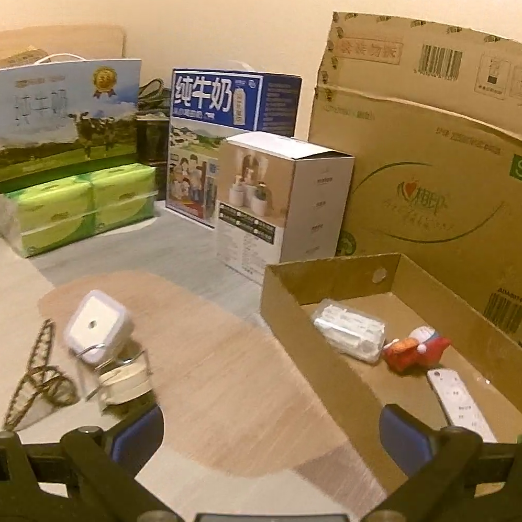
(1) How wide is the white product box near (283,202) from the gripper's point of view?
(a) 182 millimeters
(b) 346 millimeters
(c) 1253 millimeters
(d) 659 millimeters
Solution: a
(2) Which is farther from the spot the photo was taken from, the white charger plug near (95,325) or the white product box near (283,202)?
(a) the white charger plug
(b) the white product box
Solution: b
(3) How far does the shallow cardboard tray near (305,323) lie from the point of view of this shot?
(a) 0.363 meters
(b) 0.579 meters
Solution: a
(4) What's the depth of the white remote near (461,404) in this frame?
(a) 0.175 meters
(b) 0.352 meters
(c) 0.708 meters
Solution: b
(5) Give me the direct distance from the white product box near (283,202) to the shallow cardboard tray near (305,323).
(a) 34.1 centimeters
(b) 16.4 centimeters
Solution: b
